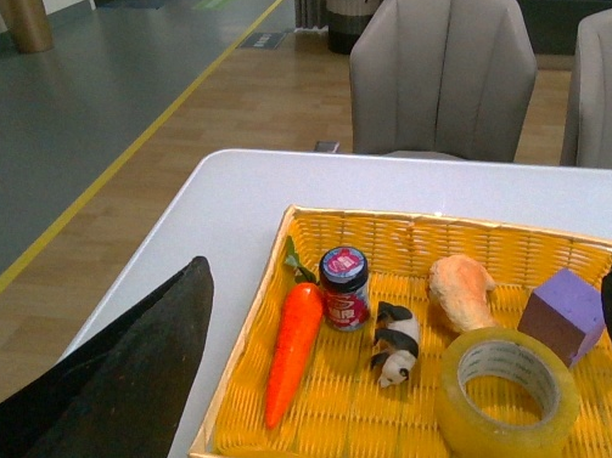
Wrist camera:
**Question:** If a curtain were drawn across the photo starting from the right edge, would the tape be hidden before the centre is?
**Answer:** yes

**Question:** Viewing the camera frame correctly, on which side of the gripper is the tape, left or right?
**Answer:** right

